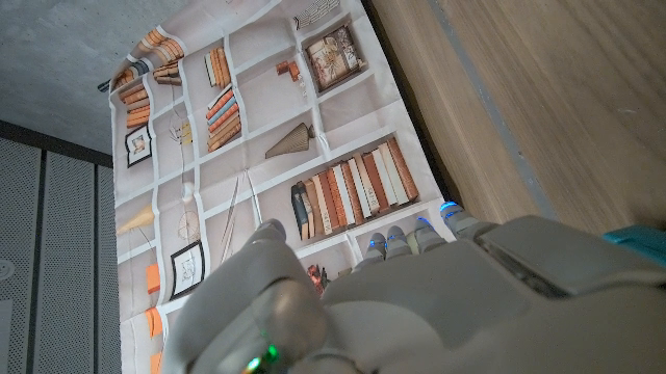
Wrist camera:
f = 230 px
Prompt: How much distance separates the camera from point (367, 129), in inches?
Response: 19.7 inches

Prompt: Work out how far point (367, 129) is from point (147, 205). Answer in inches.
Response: 24.8 inches

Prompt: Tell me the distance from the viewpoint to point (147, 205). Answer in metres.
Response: 0.642 metres

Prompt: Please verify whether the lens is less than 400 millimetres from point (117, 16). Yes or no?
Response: no

